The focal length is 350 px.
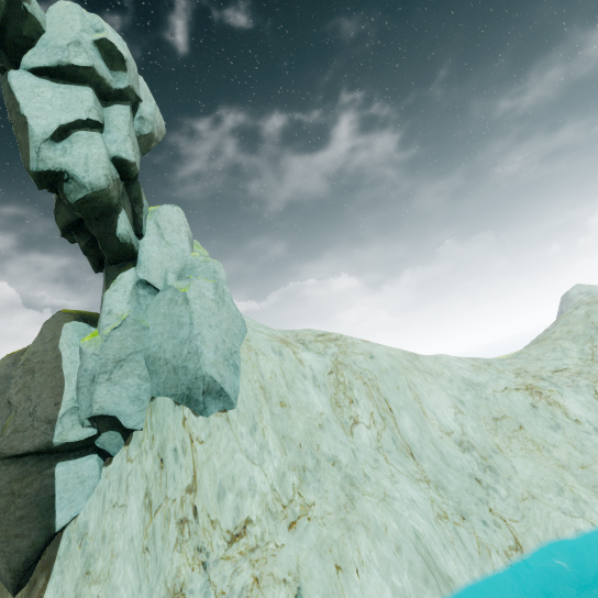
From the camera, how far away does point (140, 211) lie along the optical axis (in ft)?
58.5

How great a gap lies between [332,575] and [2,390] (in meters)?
17.1

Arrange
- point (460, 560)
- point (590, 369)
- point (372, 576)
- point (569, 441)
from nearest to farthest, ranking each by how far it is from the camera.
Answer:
point (372, 576), point (460, 560), point (569, 441), point (590, 369)

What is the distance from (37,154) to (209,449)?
13701mm

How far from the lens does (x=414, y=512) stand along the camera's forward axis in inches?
514

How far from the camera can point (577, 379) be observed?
1781 cm

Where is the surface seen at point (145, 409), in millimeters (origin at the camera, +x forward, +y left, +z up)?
(15869, 7051, -5028)

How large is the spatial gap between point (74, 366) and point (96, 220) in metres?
6.81

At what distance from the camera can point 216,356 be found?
51.8 feet

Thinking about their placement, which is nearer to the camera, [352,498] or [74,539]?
[352,498]

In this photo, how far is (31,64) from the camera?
1403 centimetres

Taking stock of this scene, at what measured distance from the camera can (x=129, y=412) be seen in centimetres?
1548

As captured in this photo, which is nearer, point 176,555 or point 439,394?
point 176,555

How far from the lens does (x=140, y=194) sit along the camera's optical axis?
17850 millimetres

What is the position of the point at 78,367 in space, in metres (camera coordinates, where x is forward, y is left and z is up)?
(15.74, 10.15, -3.13)

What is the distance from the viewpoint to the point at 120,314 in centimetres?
1575

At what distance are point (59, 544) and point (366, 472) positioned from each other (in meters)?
13.1

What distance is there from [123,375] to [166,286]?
182 inches

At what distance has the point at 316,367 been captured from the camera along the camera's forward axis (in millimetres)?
17529

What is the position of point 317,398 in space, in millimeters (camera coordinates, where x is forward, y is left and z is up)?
(16478, -783, -4592)

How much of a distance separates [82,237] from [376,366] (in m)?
15.6

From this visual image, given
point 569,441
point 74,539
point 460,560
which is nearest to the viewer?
point 460,560

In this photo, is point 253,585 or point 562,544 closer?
point 253,585
